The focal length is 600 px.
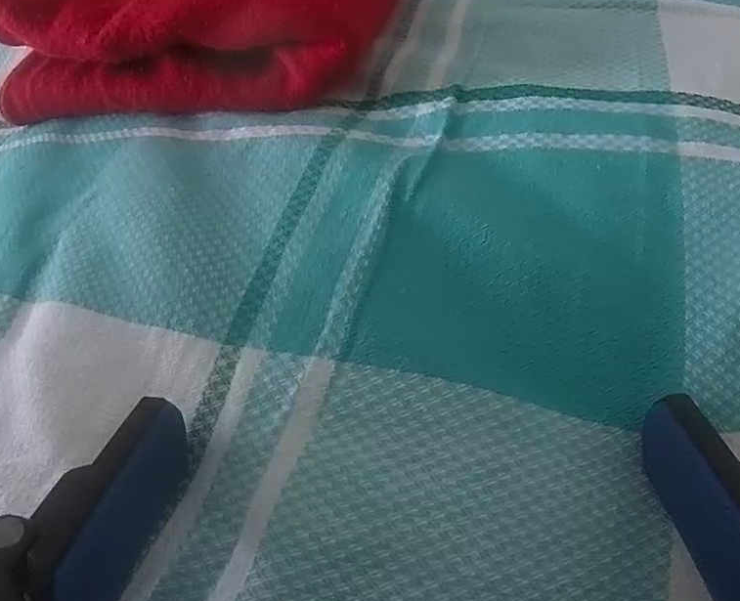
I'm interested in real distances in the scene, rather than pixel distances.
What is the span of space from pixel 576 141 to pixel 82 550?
5.58 inches

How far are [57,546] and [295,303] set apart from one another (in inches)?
2.98

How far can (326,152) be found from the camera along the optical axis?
159 mm

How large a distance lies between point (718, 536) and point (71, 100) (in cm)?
23.3

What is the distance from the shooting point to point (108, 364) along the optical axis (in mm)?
130

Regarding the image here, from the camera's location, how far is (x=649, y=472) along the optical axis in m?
0.094

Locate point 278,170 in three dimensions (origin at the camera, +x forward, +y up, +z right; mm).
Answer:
(158, 35, -25)

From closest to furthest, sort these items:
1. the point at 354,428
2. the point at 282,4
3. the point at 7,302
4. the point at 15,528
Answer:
the point at 15,528, the point at 354,428, the point at 7,302, the point at 282,4

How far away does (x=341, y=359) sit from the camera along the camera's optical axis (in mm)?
122

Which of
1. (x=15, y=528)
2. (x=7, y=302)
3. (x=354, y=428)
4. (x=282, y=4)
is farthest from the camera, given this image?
(x=282, y=4)

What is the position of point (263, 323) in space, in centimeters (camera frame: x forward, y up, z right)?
(13.0, -0.5, -2.3)

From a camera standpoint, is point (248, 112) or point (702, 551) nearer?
point (702, 551)

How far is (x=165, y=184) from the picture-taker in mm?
163

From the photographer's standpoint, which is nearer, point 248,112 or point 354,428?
point 354,428

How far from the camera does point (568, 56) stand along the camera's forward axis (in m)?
0.168

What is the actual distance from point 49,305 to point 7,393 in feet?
0.089

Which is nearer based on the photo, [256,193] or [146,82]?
[256,193]

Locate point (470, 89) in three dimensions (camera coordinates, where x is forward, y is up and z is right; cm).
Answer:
(16.7, 6.1, 2.9)

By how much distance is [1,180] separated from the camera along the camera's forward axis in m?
0.186

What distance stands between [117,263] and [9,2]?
0.473 feet

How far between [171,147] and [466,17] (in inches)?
4.29

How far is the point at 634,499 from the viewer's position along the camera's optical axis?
9.5cm

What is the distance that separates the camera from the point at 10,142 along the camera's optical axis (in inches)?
8.15
